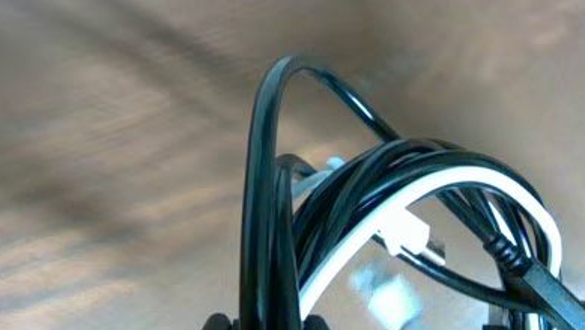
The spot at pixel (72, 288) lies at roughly 23 cm from the camera.
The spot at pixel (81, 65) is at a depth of 25 cm.
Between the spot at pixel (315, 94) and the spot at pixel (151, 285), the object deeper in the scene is the spot at pixel (315, 94).
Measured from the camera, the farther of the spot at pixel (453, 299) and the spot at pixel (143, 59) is the spot at pixel (453, 299).
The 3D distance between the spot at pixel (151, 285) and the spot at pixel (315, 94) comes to 17 cm.
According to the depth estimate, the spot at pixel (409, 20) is 42 cm from the camera.
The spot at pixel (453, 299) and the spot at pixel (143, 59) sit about 28 cm from each other.
